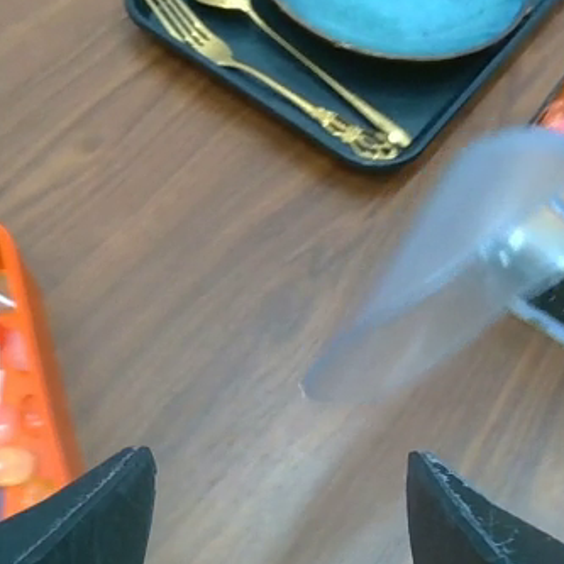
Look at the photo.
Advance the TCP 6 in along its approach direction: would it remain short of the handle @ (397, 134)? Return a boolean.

true

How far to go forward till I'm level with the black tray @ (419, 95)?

Approx. 15 in.

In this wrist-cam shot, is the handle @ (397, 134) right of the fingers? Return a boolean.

true

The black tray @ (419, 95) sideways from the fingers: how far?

My estimate is 3 in right.

